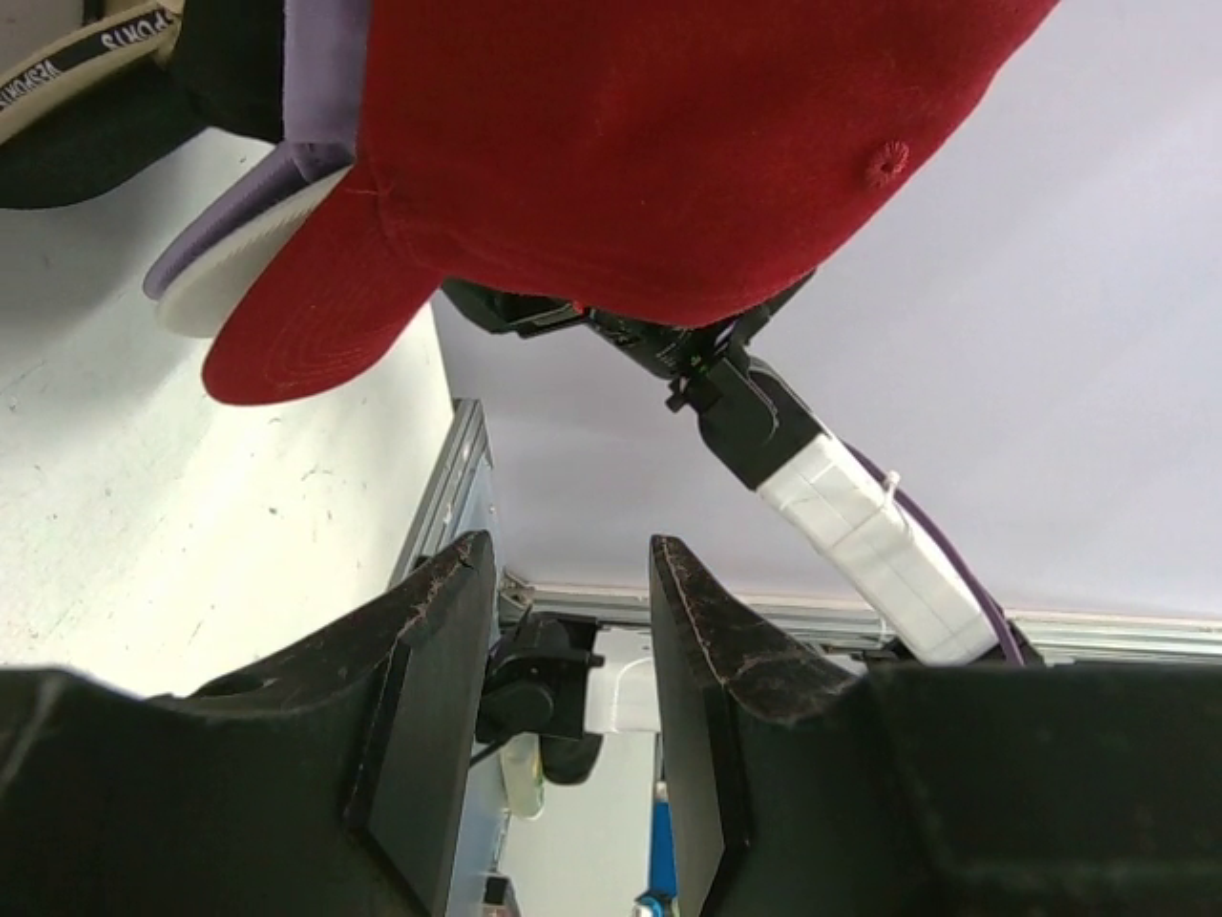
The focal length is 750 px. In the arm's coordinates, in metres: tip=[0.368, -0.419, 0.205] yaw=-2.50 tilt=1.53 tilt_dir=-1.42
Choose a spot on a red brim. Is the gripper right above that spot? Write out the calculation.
Red brim: pixel (337, 297)
Going straight down, the gripper lands: left of the image
Error right in the image ≈ 0.005 m
Error up in the image ≈ 0.059 m
Image right, in the arm's axes = (cos(yaw), sin(yaw)) = (cos(-2.50), sin(-2.50)) = (-0.801, -0.598)
Image up, in the arm's axes = (-sin(yaw), cos(yaw)) = (0.598, -0.801)
Move = error right · image right + error up · image up = 0.005 · (-0.801, -0.598) + 0.059 · (0.598, -0.801) = (0.031, -0.050) m
Target = tip + move = (0.368, -0.419) + (0.031, -0.050) = (0.399, -0.469) m
Distance to move = √(0.031² + (-0.050)²) = 0.059 m
Lined up (within 0.02 m)? 0.059 ≥ 0.02, so no
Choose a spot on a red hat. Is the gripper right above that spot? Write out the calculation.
Red hat: pixel (655, 161)
Going straight down, the gripper lands: left of the image
Error right in the image ≈ -0.031 m, after correcting for the viewing angle (in raw pixels, the point is right of the landing spot)
Error up in the image ≈ 0.066 m
Image right, in the arm's axes = (cos(yaw), sin(yaw)) = (cos(-2.50), sin(-2.50)) = (-0.801, -0.598)
Image up, in the arm's axes = (-sin(yaw), cos(yaw)) = (0.598, -0.801)
Move = error right · image right + error up · image up = -0.031 · (-0.801, -0.598) + 0.066 · (0.598, -0.801) = (0.064, -0.034) m
Target = tip + move = (0.368, -0.419) + (0.064, -0.034) = (0.432, -0.453) m
Distance to move = √(0.064² + (-0.034)²) = 0.072 m
Lined up (within 0.02 m)? 0.072 ≥ 0.02, so no
